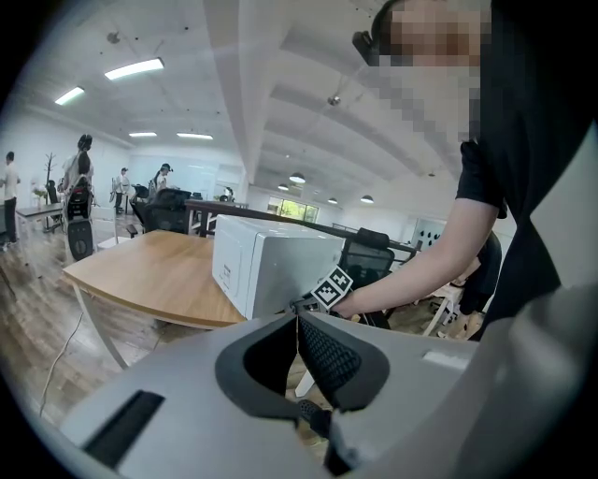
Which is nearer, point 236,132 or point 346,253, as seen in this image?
point 346,253

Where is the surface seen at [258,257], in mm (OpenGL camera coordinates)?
(-89, -39, -305)

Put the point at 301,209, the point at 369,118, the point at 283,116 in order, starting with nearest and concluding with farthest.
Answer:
the point at 369,118 < the point at 283,116 < the point at 301,209

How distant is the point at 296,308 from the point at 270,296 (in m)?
0.120

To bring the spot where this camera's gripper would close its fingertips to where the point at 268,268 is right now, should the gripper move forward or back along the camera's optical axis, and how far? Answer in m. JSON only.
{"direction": "forward", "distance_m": 0.215}

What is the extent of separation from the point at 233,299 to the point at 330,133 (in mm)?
4195

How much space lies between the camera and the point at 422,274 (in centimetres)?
23.5

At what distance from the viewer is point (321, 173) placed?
5167 millimetres

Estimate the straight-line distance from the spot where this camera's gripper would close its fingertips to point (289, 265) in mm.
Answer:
273

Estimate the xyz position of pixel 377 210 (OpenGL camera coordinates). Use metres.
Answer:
(3.126, 1.174, -5.141)

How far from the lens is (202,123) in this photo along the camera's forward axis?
297.0 cm

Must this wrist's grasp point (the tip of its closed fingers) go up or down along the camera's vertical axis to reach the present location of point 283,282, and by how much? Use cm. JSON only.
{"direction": "down", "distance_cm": 6.3}

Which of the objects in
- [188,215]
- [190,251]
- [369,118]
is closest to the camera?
[190,251]

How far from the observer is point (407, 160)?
3.250 m

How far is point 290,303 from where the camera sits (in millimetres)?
439

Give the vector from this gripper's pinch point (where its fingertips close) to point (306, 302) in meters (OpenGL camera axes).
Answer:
(0.017, -0.134, -0.293)

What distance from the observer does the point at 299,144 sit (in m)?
3.877

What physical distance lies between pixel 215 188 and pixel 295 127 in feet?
11.476

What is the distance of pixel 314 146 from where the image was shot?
3.838m

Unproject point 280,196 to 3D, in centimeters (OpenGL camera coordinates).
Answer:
(-68.2, 167.9, -528.7)

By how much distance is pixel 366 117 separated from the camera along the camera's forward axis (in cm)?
231.2

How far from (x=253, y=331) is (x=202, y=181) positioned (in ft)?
19.294

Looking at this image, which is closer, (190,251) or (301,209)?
(190,251)

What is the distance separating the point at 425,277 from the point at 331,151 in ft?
15.525

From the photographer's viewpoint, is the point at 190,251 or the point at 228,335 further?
the point at 190,251

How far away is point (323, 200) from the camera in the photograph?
210.68 inches

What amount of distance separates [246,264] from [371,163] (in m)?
5.203
